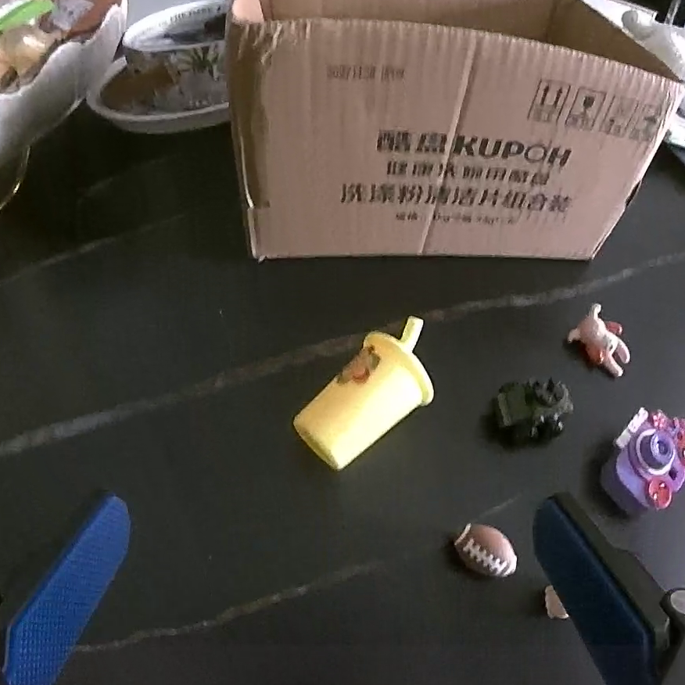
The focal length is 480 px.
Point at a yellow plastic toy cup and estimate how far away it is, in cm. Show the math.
Location: (386, 379)
Edges: (304, 440), (415, 356)
Size in the image = √((415 − 304)² + (440 − 356)²) = 139 px
Physical size ≈ 6.0 cm
Distance = focal length × physical size ÷ size in the image = 480 × 6.0 ÷ 139 = 20.7 cm
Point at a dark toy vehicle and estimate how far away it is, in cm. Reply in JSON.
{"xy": [529, 411], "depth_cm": 21.5}
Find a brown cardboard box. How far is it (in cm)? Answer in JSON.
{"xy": [416, 104], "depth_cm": 19.4}
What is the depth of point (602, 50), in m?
0.227
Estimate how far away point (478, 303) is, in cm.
27.6
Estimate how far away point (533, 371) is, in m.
0.253
